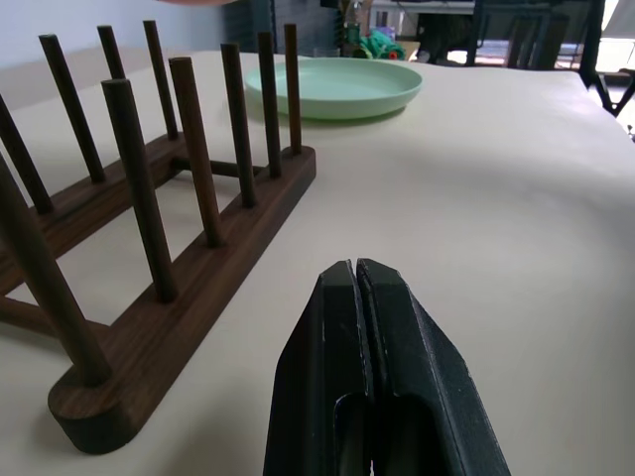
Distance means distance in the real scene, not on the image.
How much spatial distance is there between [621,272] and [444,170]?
0.13 meters

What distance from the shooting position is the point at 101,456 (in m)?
0.12

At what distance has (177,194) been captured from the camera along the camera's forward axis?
0.27 metres

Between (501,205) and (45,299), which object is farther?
(501,205)

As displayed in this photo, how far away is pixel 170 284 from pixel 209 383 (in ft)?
0.13

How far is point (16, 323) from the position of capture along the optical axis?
16.4 centimetres

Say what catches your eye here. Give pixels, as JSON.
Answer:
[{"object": "green plate", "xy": [335, 85]}]

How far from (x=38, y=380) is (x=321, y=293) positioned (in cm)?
13.0

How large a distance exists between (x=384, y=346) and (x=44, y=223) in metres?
0.21

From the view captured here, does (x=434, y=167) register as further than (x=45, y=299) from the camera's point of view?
Yes

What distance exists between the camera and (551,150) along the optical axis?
33.0 cm

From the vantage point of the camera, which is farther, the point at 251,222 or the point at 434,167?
the point at 434,167

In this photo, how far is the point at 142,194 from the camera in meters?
0.13

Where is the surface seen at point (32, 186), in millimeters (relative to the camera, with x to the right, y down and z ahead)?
(-152, -28, 205)

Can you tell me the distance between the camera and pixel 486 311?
0.566ft

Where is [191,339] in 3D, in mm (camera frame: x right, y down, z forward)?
(-49, 39, 151)

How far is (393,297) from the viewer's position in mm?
77

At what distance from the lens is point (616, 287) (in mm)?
187
